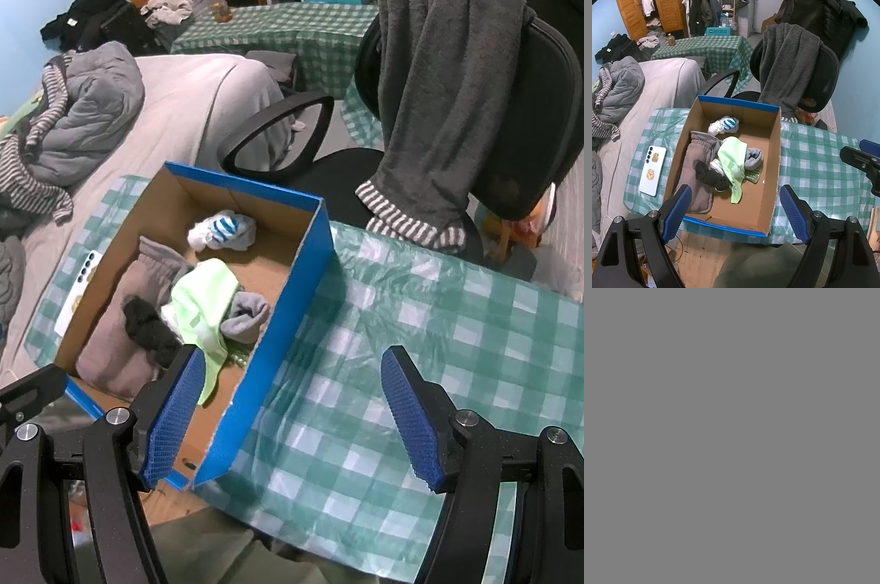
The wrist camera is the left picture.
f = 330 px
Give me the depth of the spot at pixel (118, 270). Its depth is about 383 millimeters.
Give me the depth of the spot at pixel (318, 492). Its depth is about 322 millimeters.
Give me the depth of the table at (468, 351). Its depth is about 338 millimeters.
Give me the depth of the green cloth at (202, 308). Its depth is about 363 millimeters.
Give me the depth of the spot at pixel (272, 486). Its depth is about 332 millimeters.
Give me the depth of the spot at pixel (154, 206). Its depth is about 399 millimeters.
